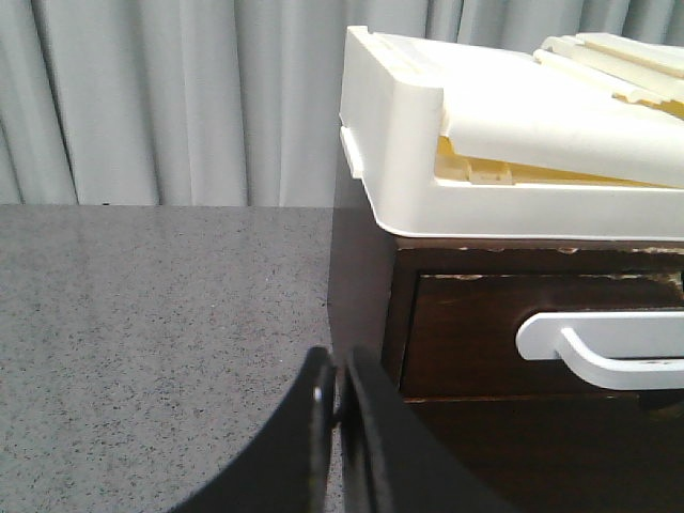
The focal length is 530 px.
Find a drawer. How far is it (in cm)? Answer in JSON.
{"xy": [468, 315], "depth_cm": 26.8}
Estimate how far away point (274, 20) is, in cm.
66.9
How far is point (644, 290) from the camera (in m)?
0.272
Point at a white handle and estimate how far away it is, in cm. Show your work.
Location: (623, 333)
Endpoints: (600, 312), (600, 386)
Apparent size = 386 - 312 = 74 px
Actual size: about 3.8 cm
Depth = focal length * actual size / apparent size = 530 * 3.8 / 74 = 27.2 cm
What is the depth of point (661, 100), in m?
0.297
